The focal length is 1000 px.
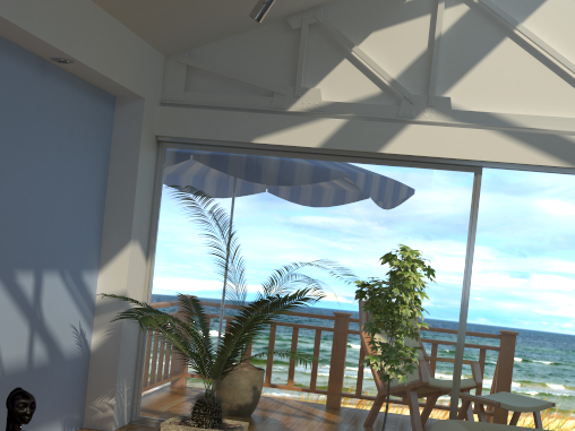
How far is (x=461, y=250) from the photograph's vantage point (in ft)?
21.8

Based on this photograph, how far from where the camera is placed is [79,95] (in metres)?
5.98

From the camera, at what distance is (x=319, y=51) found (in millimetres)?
6827

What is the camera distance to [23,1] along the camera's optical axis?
465cm

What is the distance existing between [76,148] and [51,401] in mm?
1527

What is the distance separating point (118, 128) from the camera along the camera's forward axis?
6.60 meters

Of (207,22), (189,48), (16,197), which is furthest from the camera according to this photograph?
(189,48)

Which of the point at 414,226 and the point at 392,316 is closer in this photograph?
the point at 392,316

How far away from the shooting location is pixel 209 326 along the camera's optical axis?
6863 millimetres

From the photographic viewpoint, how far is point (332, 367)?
6.72 m

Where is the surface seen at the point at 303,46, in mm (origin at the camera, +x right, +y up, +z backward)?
(106, 1125, -6786)

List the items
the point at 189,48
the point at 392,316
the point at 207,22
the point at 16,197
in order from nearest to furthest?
the point at 16,197
the point at 392,316
the point at 207,22
the point at 189,48

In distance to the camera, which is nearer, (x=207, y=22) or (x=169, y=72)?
(x=207, y=22)

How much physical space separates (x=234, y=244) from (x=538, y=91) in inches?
87.7

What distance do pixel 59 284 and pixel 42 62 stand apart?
4.38 feet

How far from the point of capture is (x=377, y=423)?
21.8 ft

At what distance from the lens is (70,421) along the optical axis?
20.6 ft

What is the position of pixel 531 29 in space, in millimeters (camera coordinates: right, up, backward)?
(1567, 1192, -6619)

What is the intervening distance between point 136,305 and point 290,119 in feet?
5.37

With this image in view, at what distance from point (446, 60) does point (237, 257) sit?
1906 millimetres

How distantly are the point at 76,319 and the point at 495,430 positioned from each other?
3002 millimetres

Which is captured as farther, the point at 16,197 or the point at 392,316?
the point at 392,316

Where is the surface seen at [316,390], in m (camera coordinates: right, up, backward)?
(0.19, -1.18, -6.73)
